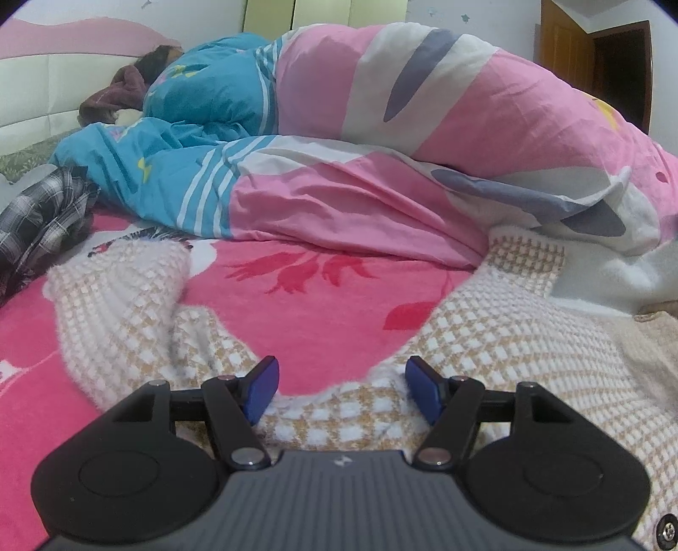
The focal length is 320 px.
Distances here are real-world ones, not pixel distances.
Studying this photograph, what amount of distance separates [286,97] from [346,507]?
1.858 ft

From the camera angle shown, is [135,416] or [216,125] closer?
[135,416]

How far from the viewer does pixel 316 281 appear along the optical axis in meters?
0.298

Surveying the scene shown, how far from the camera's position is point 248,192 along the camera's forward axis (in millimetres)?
357

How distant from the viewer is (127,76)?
2.090 ft

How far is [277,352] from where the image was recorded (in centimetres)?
20.7

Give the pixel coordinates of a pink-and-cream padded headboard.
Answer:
(38, 85)

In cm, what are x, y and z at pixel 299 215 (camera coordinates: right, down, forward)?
(-4.9, -8.6, 36.1)

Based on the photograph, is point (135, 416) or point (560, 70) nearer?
point (135, 416)

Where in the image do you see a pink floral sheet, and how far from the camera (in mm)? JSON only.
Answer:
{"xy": [322, 305], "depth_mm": 264}

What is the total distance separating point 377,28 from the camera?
0.992 ft

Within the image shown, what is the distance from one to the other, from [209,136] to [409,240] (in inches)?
17.73

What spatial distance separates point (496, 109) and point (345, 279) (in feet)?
0.825

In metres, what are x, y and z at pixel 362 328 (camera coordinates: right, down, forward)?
(0.017, 0.030, 0.243)

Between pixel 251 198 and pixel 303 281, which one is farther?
pixel 251 198

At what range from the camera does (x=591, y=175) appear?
0.257 metres

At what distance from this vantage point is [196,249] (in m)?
0.330

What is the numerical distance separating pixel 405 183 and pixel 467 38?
0.207 metres

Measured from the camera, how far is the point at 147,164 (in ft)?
1.348
